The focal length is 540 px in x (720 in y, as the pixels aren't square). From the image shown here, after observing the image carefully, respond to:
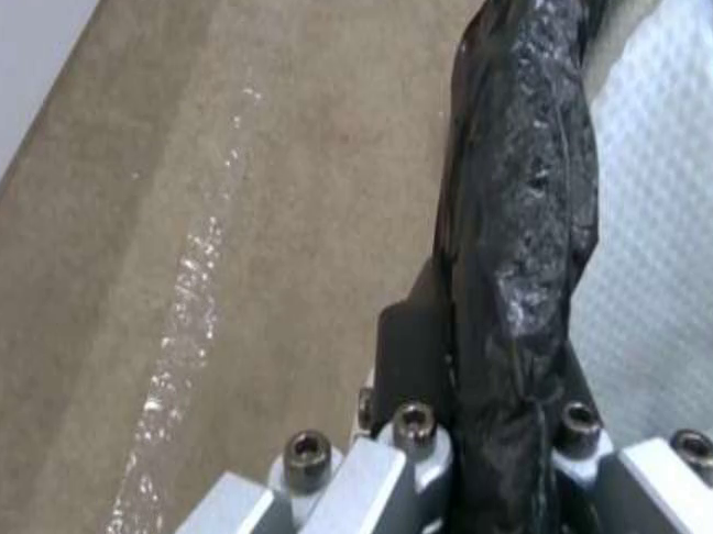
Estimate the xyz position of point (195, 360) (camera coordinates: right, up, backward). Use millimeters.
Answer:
(-167, -75, -581)

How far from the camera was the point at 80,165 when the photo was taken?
669 millimetres

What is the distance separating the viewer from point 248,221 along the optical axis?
0.667 meters

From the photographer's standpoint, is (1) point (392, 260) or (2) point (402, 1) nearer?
(1) point (392, 260)

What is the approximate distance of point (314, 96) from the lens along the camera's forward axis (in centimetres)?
77.5

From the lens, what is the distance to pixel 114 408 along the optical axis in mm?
548

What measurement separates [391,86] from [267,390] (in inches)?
15.99

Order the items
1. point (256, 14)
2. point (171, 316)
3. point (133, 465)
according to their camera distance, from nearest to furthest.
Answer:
1. point (133, 465)
2. point (171, 316)
3. point (256, 14)

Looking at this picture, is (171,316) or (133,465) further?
(171,316)

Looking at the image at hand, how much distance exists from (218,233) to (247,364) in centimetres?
13.4

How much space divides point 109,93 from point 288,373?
1.224 ft

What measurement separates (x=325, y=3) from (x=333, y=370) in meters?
0.481

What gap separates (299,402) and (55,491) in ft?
0.744

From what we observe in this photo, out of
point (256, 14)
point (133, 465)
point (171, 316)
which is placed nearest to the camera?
point (133, 465)

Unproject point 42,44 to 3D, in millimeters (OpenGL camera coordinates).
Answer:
(-356, 190, -657)

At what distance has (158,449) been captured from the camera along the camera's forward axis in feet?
1.760

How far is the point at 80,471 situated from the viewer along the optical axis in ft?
1.702

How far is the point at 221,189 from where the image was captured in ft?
2.236

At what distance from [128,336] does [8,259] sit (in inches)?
5.66

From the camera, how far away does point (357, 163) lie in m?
0.733

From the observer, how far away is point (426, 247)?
0.685 meters

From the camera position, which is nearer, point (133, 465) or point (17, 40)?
point (133, 465)

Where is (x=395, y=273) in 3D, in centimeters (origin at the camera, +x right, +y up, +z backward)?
(4.9, -0.6, -66.3)
